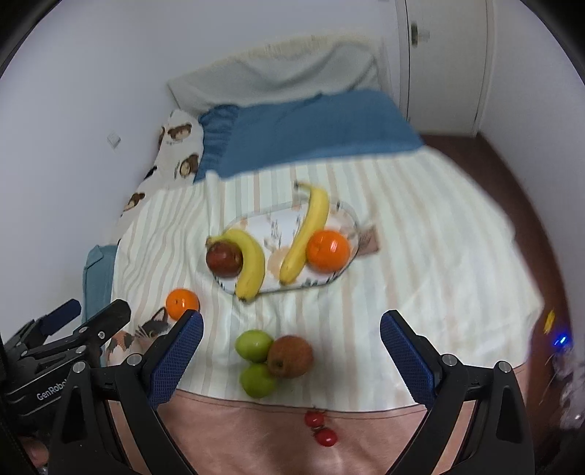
**Can you tell me whether the oval patterned tray seen at <263, 223> or the orange seen at <328, 250> is closer to the camera?**
the orange

**When you look at this photo, can you tell me which of the two, the surface at <157, 391> or the dark red apple seen at <224, 258>, is positioned farther away from the camera that took it?**
the dark red apple seen at <224, 258>

**i need the depth for the brownish apple seen at <291, 356>
Round it. Write numbers in words.**
twenty-seven centimetres

**Determine the distance from the oval patterned tray seen at <263, 223> to the surface at <157, 391>. Round it. Write numbers in words.**
thirty-eight centimetres

**Of the two, the surface at <112, 299> and the surface at <369, 267>, which is closest to the camera?**
the surface at <369, 267>

